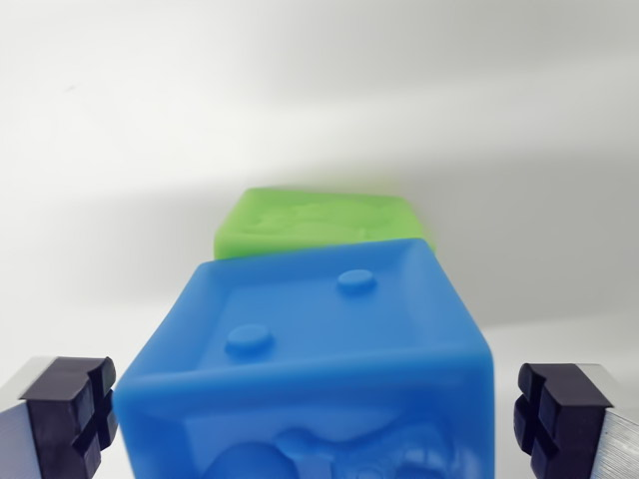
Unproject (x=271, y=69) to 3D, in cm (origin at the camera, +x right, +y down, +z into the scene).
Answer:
(-1.7, -5.3, 15.8)

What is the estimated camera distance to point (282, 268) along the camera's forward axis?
11.2 centimetres

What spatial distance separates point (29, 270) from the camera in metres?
0.178

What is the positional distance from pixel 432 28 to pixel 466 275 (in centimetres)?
8.2

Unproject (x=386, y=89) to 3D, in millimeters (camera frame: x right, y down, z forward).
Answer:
(19, -48, 159)

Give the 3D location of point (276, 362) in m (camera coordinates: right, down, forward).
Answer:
(-0.008, 0.018, 0.076)

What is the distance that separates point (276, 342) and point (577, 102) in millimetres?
131

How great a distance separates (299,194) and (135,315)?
7.5 centimetres

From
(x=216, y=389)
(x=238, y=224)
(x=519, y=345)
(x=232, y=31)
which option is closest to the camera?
(x=216, y=389)

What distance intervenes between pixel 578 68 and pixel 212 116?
0.377ft

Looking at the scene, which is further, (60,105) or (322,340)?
(60,105)

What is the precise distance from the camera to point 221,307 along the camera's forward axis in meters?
0.098

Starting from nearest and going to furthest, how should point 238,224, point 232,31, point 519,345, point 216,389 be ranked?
point 216,389
point 238,224
point 232,31
point 519,345

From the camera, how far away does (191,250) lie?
0.175 m

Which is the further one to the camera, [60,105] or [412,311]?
[60,105]

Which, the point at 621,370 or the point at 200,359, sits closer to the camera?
the point at 200,359

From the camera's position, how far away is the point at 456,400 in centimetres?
7.3

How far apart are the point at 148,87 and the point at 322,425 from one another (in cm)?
12.6

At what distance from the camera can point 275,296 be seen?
100mm

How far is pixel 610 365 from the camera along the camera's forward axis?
18.7cm

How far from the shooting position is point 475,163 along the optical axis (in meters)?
0.166

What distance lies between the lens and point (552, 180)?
167 mm

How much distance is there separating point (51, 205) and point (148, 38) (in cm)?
6.5
